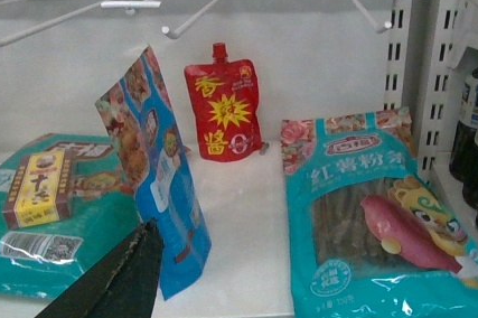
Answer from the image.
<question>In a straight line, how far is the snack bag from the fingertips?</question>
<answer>approx 38.5 centimetres</answer>
